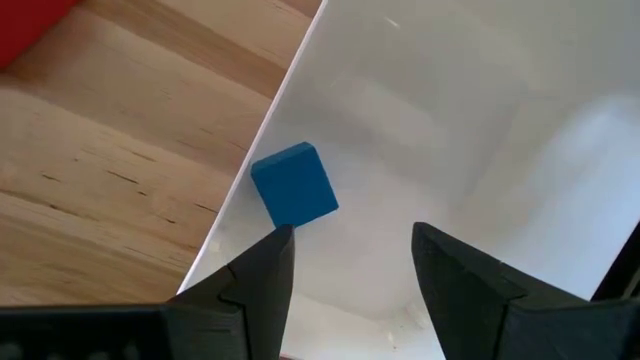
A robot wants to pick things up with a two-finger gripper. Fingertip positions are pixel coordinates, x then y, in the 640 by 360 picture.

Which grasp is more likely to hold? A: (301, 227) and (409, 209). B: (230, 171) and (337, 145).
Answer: B

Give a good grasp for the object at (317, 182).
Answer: [[241, 198], [340, 161]]

